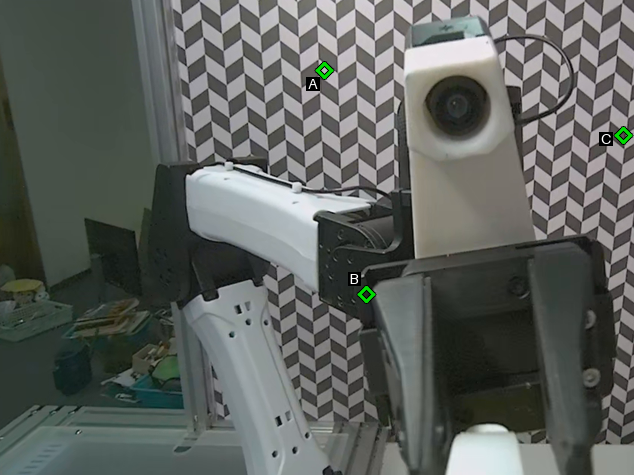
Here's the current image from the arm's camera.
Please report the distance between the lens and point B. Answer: about 7.9 inches
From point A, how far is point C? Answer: about 16.3 inches
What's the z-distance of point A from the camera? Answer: about 27.4 inches
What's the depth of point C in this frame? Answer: about 24.0 inches
